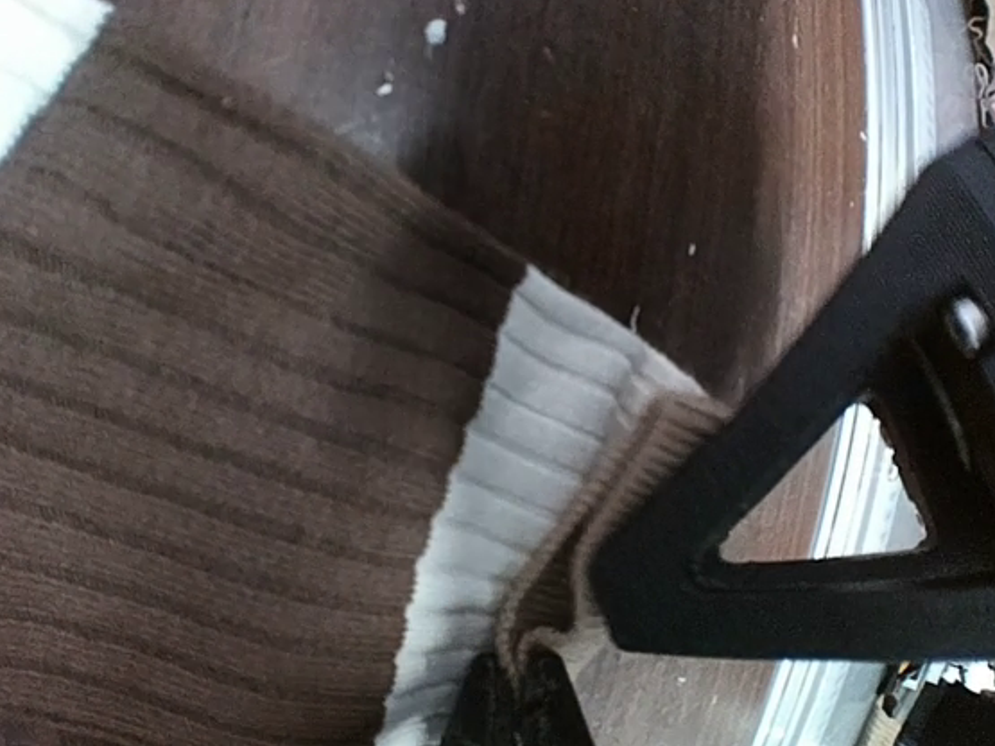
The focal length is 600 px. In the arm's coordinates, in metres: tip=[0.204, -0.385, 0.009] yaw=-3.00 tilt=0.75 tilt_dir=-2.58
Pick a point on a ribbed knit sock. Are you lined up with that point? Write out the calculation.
Ribbed knit sock: pixel (262, 424)
Spot straight below the gripper: (495, 667)
Error right in the image ≈ -0.036 m
Error up in the image ≈ 0.051 m
Image right, in the arm's axes = (cos(yaw), sin(yaw)) = (cos(-3.00), sin(-3.00)) = (-0.990, -0.141)
Image up, in the arm's axes = (-sin(yaw), cos(yaw)) = (0.141, -0.990)
Move = error right × image right + error up × image up = -0.036 × (-0.990, -0.141) + 0.051 × (0.141, -0.990) = (0.043, -0.045) m
Goal = tip + move = (0.204, -0.385) + (0.043, -0.045) = (0.247, -0.430) m
Distance to move = √(0.043² + (-0.045)²) = 0.062 m
Lined up (within 0.02 m)? 0.062 ≥ 0.02, so no
